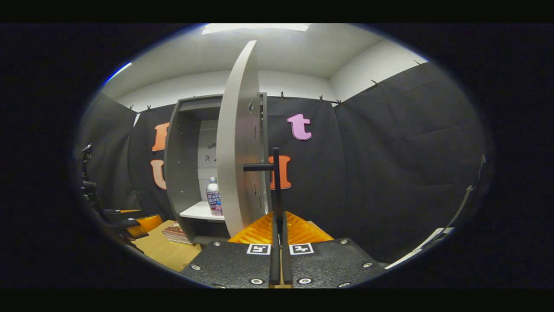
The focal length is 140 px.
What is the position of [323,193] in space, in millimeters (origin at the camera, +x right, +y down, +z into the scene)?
(396, 334, 1100)

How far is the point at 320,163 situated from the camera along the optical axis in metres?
1.149

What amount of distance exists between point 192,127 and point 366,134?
123.6 cm

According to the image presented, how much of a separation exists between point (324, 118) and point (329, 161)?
1.660ft

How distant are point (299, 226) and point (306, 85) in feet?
8.855

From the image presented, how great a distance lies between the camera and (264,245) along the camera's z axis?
68 mm

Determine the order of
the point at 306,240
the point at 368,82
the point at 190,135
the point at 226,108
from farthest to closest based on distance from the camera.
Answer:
the point at 368,82 → the point at 190,135 → the point at 226,108 → the point at 306,240

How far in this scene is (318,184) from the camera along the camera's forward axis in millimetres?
1108

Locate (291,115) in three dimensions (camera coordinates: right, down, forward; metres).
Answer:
(0.123, -0.461, 1.216)

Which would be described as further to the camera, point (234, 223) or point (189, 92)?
point (189, 92)

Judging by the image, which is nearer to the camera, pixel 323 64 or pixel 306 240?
pixel 306 240

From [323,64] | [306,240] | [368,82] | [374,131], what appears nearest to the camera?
[306,240]

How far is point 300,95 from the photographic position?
2098mm

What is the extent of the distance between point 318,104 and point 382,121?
72.9 centimetres

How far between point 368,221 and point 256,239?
3.872ft

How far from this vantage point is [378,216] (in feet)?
2.494

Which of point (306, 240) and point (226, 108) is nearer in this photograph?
point (306, 240)

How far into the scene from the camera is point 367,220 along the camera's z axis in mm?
850

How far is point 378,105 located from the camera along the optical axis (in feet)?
2.566

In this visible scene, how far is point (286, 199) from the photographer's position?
1.048 metres

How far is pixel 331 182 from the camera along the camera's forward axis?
3.706 feet

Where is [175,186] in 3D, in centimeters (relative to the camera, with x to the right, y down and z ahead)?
(-44.4, 13.5, 46.6)

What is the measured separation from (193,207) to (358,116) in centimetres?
141.7
